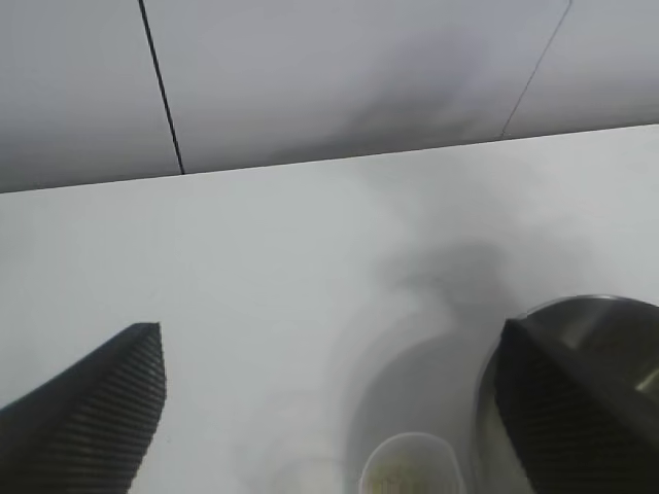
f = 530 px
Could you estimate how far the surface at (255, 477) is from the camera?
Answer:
14.1 inches
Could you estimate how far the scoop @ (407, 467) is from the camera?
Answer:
13.8 inches
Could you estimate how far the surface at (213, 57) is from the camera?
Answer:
19.9 inches
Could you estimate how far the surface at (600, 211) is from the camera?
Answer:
20.2 inches
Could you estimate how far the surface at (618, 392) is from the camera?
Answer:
3.5 inches
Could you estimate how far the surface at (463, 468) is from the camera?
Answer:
14.8 inches
